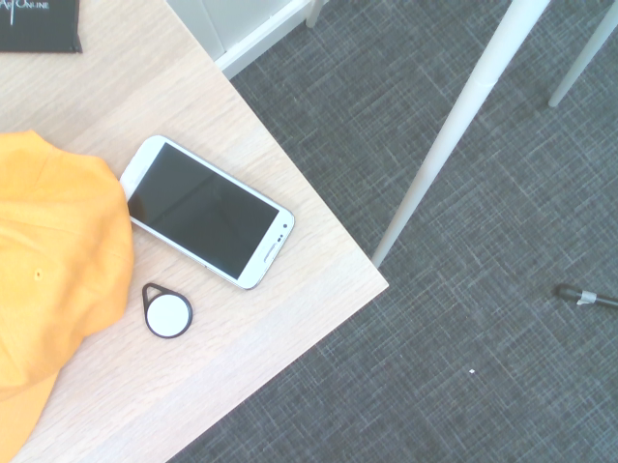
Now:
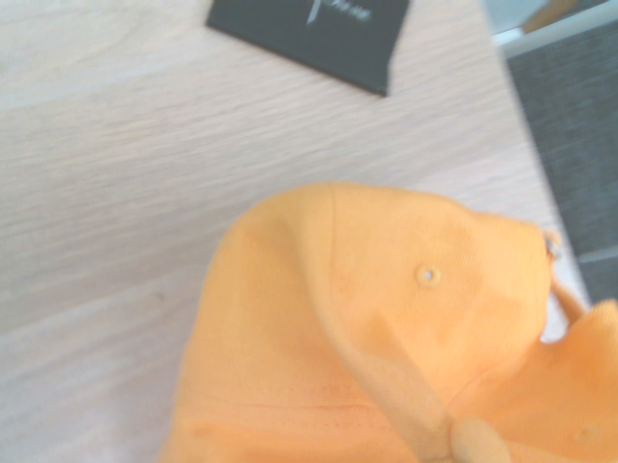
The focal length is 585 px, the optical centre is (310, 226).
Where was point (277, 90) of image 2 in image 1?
[10, 74]
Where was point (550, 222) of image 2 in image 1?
[232, 97]
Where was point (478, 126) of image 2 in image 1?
[156, 48]
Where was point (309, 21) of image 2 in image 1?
[11, 23]
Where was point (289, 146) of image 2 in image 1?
[29, 107]
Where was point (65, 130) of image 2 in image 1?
out of view
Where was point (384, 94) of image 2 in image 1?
[81, 51]
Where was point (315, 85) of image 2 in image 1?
[34, 61]
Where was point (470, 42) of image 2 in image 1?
out of view
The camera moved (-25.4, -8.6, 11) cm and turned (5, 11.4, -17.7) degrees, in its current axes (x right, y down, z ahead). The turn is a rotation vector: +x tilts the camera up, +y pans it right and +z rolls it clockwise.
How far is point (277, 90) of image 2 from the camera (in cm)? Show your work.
In image 1: (10, 74)
Lens distortion: small
Corrected for the turn = (10, 74) rotated by (-5, -11.4, 17.7) degrees = (-81, 1)
Parallax in x = -81 - 277 = -358 px
Pixels from centre = -81 - 310 = -391 px
Depth = (focal length * move right - pixels from centre * move ahead) / parallax = (585 * (-25.4) - (-391) * 11) / (-358) = (-14859 - (-4301)) / (-358) = -10558 / (-358) = 29.5 cm
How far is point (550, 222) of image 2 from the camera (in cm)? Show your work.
In image 1: (232, 97)
Lens distortion: small
Corrected for the turn = (232, 97) rotated by (-5, -11.4, 17.7) degrees = (150, 109)
Parallax in x = 150 - 550 = -400 px
Pixels from centre = 150 - 310 = -160 px
Depth = (focal length * move right - pixels from centre * move ahead) / parallax = (585 * (-25.4) - (-160) * 11) / (-400) = (-14859 - (-1760)) / (-400) = -13099 / (-400) = 32.7 cm
